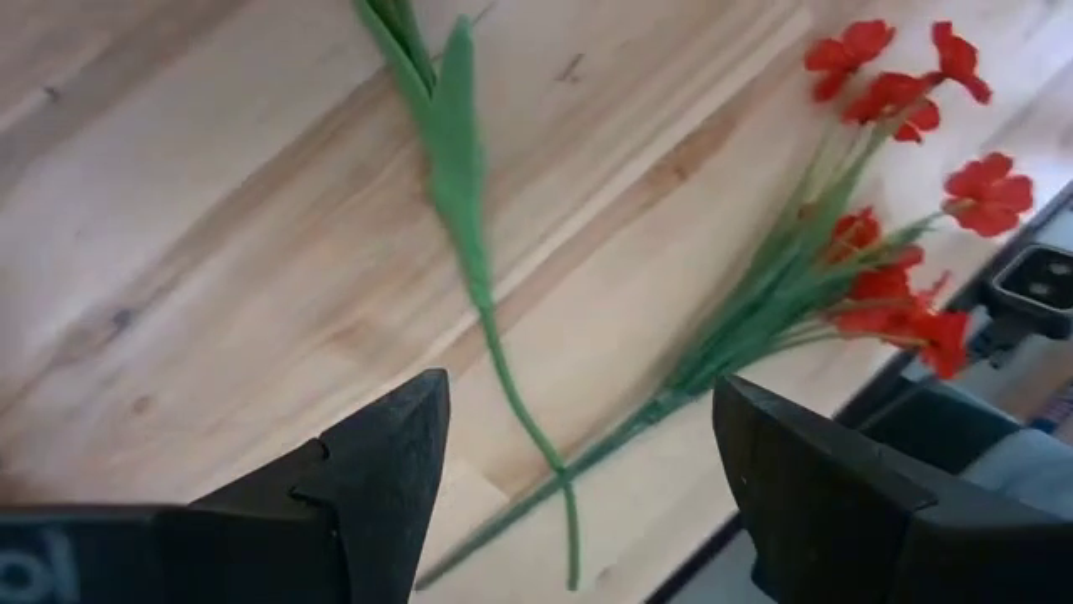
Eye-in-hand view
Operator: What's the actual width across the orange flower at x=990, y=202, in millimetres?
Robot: Best guess: 32 mm.
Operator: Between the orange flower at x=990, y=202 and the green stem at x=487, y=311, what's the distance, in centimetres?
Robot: approx 22.6 cm
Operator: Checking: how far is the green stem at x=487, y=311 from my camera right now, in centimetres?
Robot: Depth: 20.8 cm.
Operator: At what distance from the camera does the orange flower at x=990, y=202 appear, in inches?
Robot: Close to 9.3 in.
